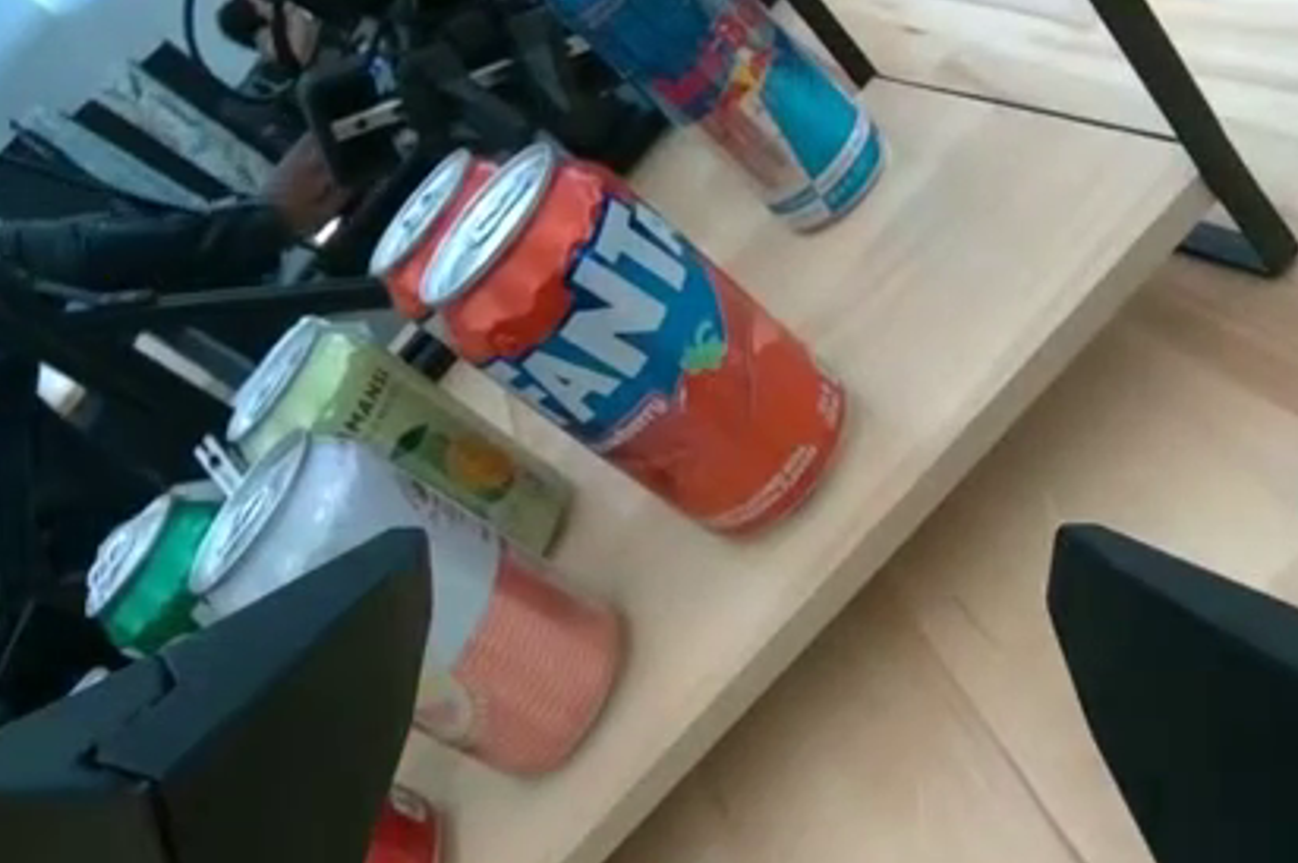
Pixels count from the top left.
<question>Determine whether the red can at (597, 316) or the green can at (332, 382) is closer to the camera. Format: JSON</question>
<answer>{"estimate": "red can"}</answer>
<question>How far is the green can at (332, 382) to the red can at (597, 316)? Give it in inches. Format: JSON</question>
<answer>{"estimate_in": 5.6}</answer>
<question>How long is it, the red can at (597, 316)? Give it in inches. Format: JSON</question>
<answer>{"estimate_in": 5.0}</answer>
<question>How wide is the red can at (597, 316) from the gripper's point of view? Give it in inches. Format: JSON</question>
<answer>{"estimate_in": 2.4}</answer>
